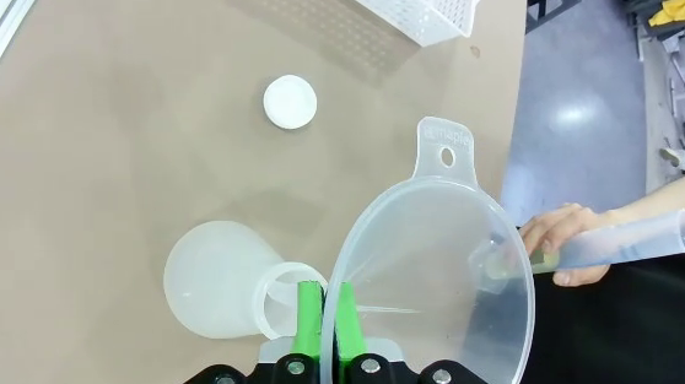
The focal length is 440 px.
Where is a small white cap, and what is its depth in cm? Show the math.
Pixel: (289, 98)
Endpoints: (290, 75), (290, 129)
Apparent size = 129 - 75 = 54 px
Real size ≈ 5.5 cm
Distance = focal length · real size / apparent size = 440 · 5.5 / 54 = 44.8 cm
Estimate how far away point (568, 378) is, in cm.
44.7
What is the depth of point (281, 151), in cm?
42.9
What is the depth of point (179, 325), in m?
0.37
